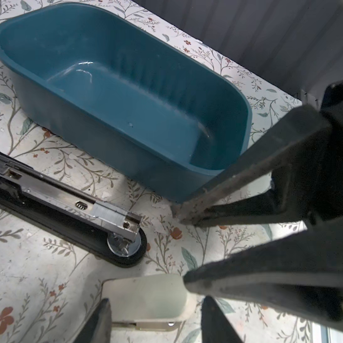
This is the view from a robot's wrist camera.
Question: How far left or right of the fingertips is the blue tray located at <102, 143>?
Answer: left 4.5 cm

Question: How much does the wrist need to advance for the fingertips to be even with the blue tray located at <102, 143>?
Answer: roughly 12.6 cm

